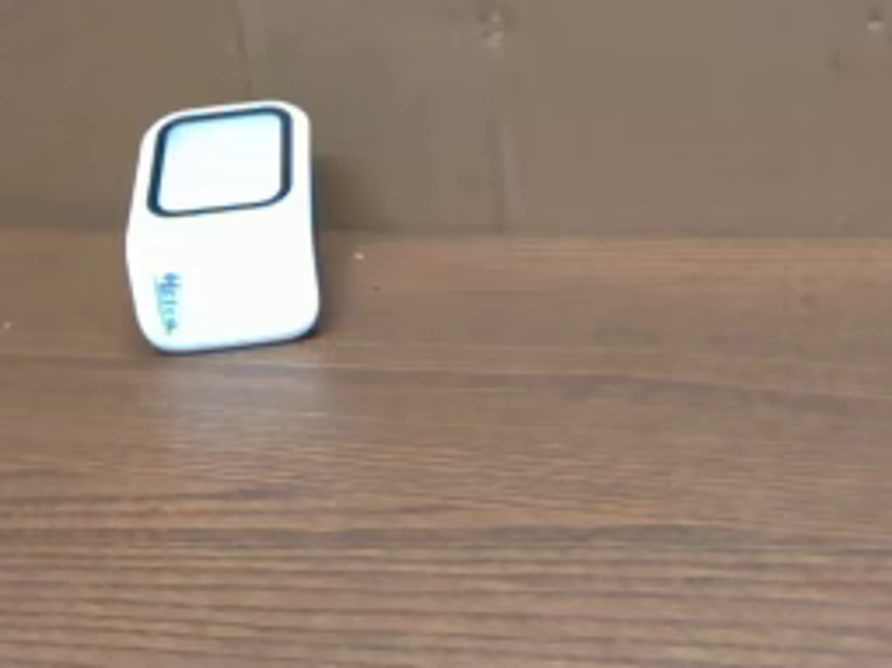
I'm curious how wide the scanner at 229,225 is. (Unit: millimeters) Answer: My estimate is 93 mm.
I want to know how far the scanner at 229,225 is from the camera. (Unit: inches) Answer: 21.3 in.
